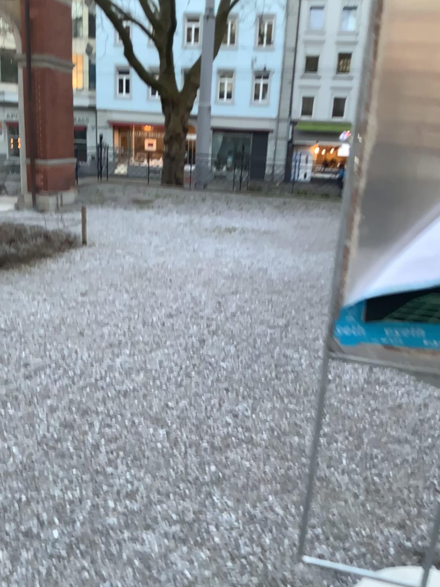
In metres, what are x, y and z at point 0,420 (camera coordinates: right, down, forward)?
(-1.20, 0.69, 2.88)

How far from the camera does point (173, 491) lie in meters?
2.39

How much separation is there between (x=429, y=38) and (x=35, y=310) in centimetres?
418

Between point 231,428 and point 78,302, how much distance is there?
2.56 metres

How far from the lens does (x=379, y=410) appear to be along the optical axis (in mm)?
3218

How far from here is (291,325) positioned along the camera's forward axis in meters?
4.63

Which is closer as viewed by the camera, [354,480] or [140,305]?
[354,480]

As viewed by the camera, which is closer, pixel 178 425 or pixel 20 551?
pixel 20 551

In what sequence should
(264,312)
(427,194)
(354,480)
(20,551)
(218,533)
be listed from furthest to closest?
(264,312), (354,480), (218,533), (20,551), (427,194)

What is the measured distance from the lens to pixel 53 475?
7.98 feet

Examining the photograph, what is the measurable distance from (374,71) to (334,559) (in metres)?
1.76

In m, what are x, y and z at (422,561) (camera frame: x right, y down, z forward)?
(0.78, 1.03, 2.07)

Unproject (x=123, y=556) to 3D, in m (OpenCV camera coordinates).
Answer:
(-0.36, 0.98, 2.00)

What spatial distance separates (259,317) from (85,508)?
281 centimetres

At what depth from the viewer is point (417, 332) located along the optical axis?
55.8 inches

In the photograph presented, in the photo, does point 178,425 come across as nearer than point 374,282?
No

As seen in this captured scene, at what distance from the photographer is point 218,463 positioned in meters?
2.62

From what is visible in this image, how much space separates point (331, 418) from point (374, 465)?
1.55 feet

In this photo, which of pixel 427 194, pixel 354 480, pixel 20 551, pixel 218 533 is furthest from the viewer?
pixel 354 480

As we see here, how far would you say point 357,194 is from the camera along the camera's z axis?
1.39 metres

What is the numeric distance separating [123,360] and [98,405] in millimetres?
678

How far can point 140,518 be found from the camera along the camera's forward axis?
2200mm

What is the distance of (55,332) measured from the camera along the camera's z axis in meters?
4.22
